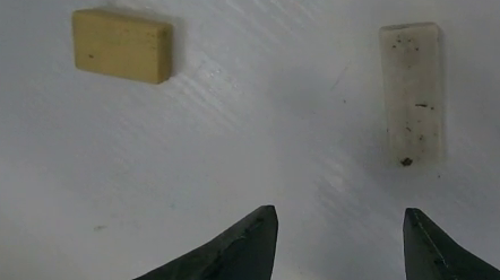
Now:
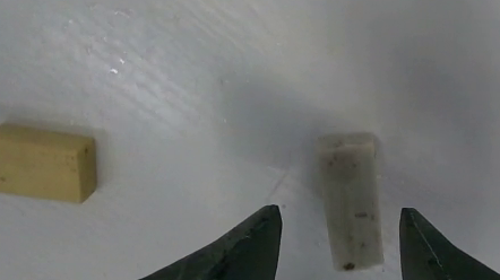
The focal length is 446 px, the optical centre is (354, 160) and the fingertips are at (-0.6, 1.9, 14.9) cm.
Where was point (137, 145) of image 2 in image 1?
[212, 30]
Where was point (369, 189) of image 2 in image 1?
[430, 76]
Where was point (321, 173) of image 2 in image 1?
[384, 57]
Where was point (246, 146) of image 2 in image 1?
[313, 32]
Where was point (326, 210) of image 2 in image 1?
[386, 99]
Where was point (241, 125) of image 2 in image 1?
[310, 11]
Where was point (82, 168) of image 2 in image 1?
[160, 49]
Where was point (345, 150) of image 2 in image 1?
[409, 32]
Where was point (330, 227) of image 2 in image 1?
[389, 117]
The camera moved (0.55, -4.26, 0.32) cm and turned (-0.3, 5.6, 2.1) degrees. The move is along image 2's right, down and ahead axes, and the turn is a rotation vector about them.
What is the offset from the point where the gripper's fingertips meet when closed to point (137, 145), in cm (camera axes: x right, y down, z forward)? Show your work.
Same point in image 1: (212, 30)
Lens distortion: small
Corrected for the turn = (212, 30) rotated by (0.3, -5.6, -2.1) degrees = (157, 29)
Parallax in y = 29 - 145 = -116 px
Pixels from centre = 29 - 160 = -131 px
Depth = (focal length × move down - pixels from centre × move ahead) / parallax = (446 × (-4.26) - (-131) × 0.32) / (-116) = (-1899.96 - (-41.92)) / (-116) = -1858.04 / (-116) = 16.0 cm
Right of the camera = (x - centre x) × depth / focal length = (137 - 354) × 16.0 / 446 = -7.8 cm
Down from the camera = (y - centre y) × depth / focal length = (145 - 160) × 16.0 / 446 = -0.5 cm
Offset = (right, down, depth) - fingertips = (-7.8, -0.5, 16.0) - (-0.6, 1.9, 14.9) = (-7.2, -2.4, 1.1) cm
Between the fingers? no
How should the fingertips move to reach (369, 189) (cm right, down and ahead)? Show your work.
Same point in image 1: (430, 76)
Lens distortion: small
Corrected for the turn = (430, 76) rotated by (0.3, -5.6, -2.1) degrees = (383, 73)
Parallax in y = 73 - 189 = -116 px
Pixels from centre = 73 - 160 = -87 px
Depth = (focal length × move down - pixels from centre × move ahead) / parallax = (446 × (-4.26) - (-87) × 0.32) / (-116) = (-1899.96 - (-27.84)) / (-116) = -1872.12 / (-116) = 16.1 cm
Right of the camera = (x - centre x) × depth / focal length = (369 - 354) × 16.1 / 446 = 0.5 cm
Down from the camera = (y - centre y) × depth / focal length = (189 - 160) × 16.1 / 446 = 1.0 cm
Offset = (right, down, depth) - fingertips = (0.5, 1.0, 16.1) - (-0.6, 1.9, 14.9) = (1.1, -0.9, 1.2) cm
Between the fingers? maybe
